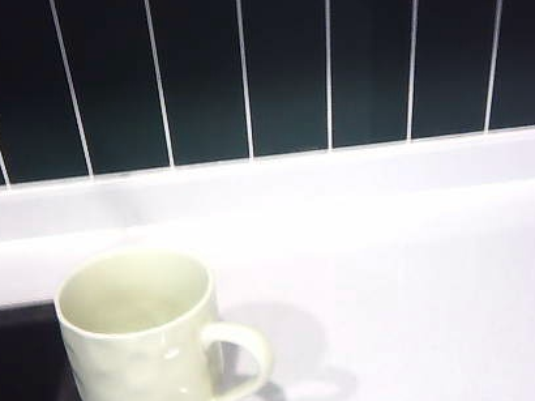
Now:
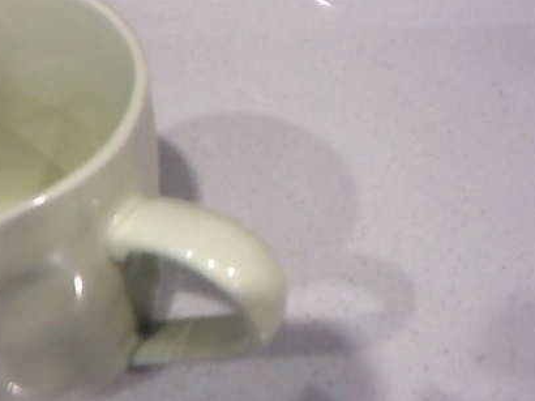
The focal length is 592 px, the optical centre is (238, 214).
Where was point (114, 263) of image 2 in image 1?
[203, 351]
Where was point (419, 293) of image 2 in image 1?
[359, 381]
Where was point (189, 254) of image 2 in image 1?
[233, 338]
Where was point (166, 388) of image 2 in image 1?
out of view
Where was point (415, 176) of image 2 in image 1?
[359, 325]
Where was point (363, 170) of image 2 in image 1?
[329, 324]
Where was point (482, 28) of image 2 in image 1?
[400, 241]
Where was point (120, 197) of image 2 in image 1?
[205, 322]
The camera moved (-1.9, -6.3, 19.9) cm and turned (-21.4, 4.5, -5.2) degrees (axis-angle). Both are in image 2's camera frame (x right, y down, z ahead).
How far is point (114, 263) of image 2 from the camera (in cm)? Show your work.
Match in image 1: (203, 351)
Lens distortion: small
Without the rotation = (203, 351) rotated by (21.4, -4.5, 5.2) degrees = (154, 121)
Parallax in y = 121 - 263 = -142 px
Pixels from centre = 121 - 214 = -93 px
Depth = (focal length * move down - pixels from centre * move ahead) / parallax = (592 * (-6.3) - (-93) * 19.9) / (-142) = (-3729.6 - (-1850.7)) / (-142) = -1878.9 / (-142) = 13.2 cm
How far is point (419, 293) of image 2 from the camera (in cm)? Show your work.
Match in image 1: (359, 381)
Lens distortion: small
Without the rotation = (359, 381) rotated by (21.4, -4.5, 5.2) degrees = (302, 163)
Parallax in y = 163 - 293 = -130 px
Pixels from centre = 163 - 214 = -51 px
Depth = (focal length * move down - pixels from centre * move ahead) / parallax = (592 * (-6.3) - (-51) * 19.9) / (-130) = (-3729.6 - (-1014.9)) / (-130) = -2714.7 / (-130) = 20.9 cm
